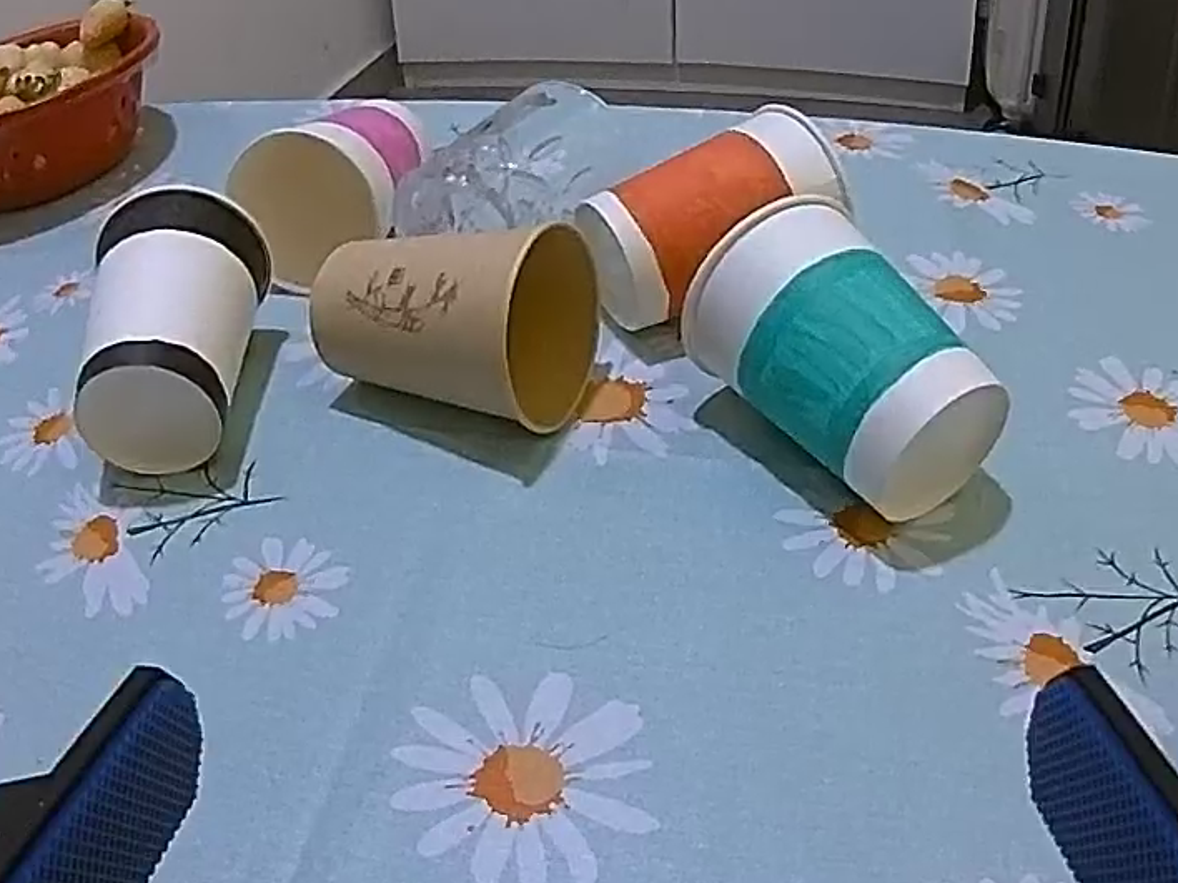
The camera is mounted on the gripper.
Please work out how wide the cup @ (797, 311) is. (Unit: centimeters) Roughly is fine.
The cup @ (797, 311): about 6 centimetres.

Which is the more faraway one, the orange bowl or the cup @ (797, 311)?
That would be the orange bowl.

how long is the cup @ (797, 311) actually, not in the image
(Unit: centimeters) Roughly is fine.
My estimate is 11 centimetres.

